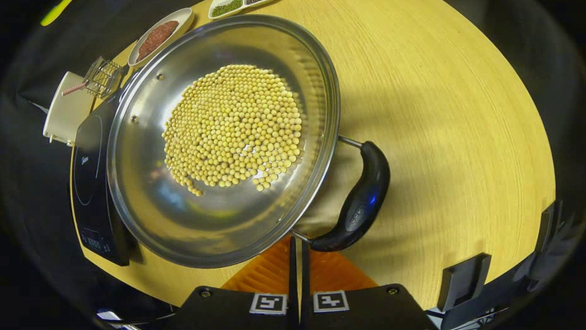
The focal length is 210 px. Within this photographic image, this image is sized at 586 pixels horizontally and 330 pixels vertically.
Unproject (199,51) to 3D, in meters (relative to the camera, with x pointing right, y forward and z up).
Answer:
(-0.123, 0.206, 0.166)

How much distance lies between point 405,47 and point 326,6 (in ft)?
0.54

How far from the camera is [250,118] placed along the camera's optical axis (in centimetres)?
20.2

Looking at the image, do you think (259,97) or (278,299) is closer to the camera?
(278,299)

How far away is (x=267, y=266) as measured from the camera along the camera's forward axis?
100 millimetres

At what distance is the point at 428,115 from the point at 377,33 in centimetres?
15.3

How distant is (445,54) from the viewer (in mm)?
176

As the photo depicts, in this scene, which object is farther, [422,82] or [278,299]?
[422,82]

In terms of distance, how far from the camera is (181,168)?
0.21 m

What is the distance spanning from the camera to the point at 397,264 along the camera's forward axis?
15.9 centimetres

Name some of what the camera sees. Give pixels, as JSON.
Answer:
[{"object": "dark monitor-like block", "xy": [464, 282]}, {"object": "induction cooktop", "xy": [87, 175]}, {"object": "small wire rack", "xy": [100, 78]}, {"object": "steel pot", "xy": [141, 187]}]

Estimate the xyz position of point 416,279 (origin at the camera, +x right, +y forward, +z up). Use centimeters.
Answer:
(12.6, 14.9, -13.7)

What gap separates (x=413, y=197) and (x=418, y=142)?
0.06 metres

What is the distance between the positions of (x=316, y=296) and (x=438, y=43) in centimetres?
34.1

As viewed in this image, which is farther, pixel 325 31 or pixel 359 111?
pixel 325 31

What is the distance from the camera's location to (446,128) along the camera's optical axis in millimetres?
170

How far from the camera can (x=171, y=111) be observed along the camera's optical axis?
0.754 ft

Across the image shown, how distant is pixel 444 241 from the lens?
149 millimetres
